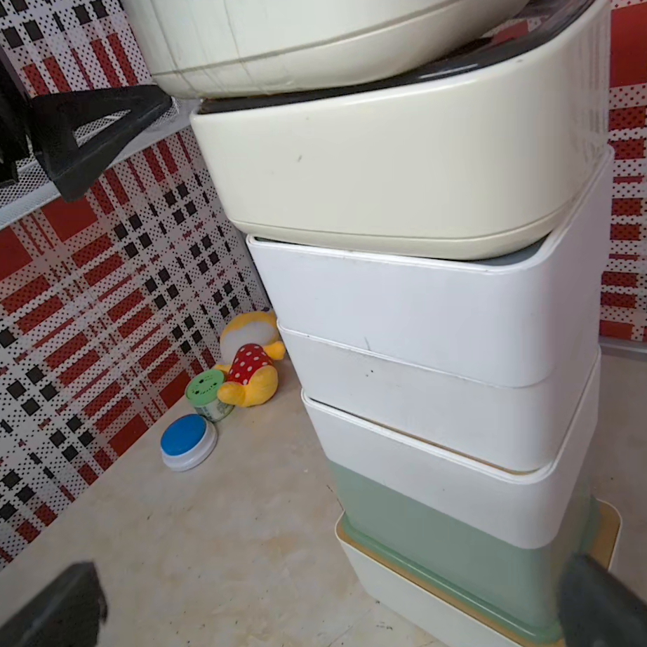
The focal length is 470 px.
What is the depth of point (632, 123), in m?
0.508
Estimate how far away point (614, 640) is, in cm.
8.1
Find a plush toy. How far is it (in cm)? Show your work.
Pixel: (251, 345)
Edge pixels: (249, 406), (252, 312)
Size in pixels = sqrt((252 - 249)**2 + (406 - 312)**2) = 94 px
Actual size ~ 15.8 cm
Distance from the camera = focal length * actual size / size in pixels = 470 * 15.8 / 94 = 79.0 cm
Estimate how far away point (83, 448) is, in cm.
79.1
